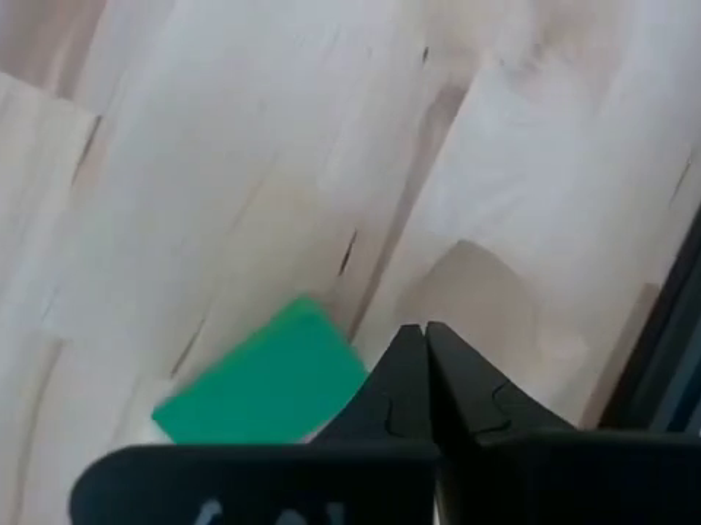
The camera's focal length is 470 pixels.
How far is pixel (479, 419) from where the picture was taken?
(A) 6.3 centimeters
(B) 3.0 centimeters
(A)

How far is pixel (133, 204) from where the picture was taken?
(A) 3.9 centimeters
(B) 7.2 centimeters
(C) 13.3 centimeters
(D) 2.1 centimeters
(C)

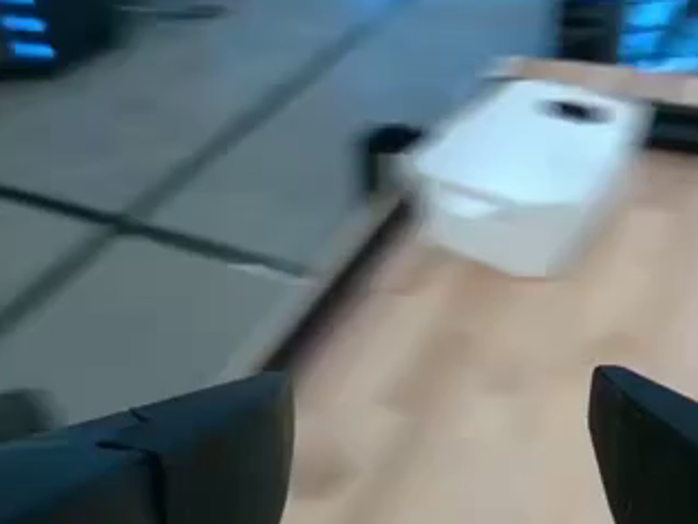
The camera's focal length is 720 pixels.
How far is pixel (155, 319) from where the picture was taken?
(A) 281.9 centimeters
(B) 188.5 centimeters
(B)

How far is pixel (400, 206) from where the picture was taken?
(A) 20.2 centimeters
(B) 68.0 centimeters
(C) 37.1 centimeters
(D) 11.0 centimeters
(B)

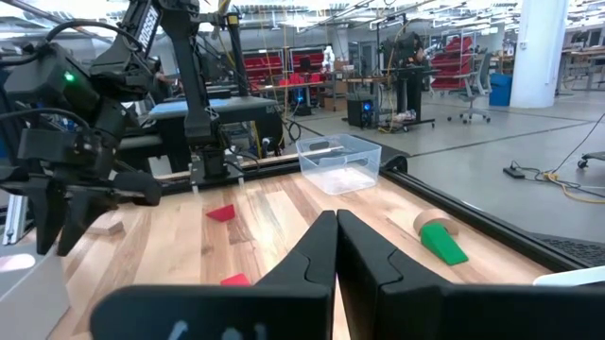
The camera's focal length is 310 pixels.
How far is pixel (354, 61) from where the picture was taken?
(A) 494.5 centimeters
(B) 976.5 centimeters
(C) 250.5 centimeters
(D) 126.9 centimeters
(A)

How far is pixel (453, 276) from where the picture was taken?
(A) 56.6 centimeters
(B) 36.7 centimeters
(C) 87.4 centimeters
(B)

